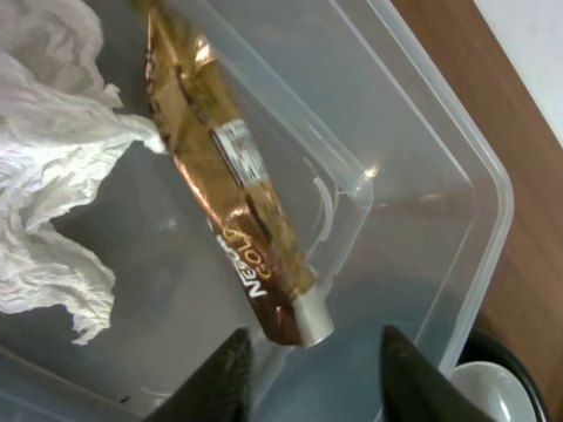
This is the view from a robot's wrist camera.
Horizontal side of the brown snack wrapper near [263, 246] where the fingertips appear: right
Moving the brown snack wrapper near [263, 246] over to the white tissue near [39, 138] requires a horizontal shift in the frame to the left.
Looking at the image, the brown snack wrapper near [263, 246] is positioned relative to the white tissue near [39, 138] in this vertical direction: down.
